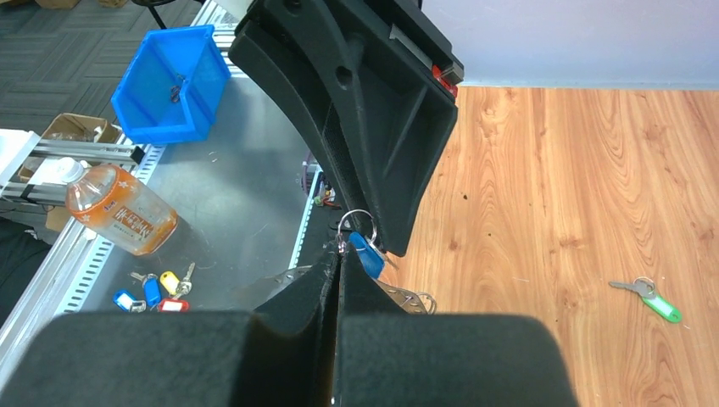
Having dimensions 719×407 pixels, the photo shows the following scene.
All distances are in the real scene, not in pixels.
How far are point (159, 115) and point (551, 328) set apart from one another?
823 mm

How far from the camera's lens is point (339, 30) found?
0.461ft

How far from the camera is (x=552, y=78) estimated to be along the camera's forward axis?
734 mm

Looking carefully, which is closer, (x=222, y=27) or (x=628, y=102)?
(x=628, y=102)

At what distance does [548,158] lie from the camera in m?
0.61

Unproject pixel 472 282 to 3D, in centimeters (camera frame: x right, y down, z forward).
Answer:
(16.9, 11.8, 52.7)

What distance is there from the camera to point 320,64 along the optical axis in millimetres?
150

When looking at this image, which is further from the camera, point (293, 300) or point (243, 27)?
point (243, 27)

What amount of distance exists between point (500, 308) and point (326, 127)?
1.429 feet

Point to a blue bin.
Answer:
(174, 85)

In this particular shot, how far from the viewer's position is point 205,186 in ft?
2.25

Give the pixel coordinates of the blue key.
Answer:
(366, 253)

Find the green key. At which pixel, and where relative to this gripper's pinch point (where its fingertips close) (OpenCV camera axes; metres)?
(653, 302), offset (0.398, 0.113, 0.327)

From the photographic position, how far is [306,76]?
17.1 centimetres

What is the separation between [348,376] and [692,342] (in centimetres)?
61.6

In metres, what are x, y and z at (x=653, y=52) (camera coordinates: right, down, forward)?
(0.541, -0.270, 0.658)

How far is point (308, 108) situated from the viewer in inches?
6.67

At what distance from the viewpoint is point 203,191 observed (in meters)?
0.68

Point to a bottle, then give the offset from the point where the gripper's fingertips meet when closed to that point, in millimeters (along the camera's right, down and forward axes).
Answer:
(119,213), offset (-341, -2, 380)

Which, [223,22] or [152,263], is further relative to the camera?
[223,22]

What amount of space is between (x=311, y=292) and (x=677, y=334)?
57.6 cm
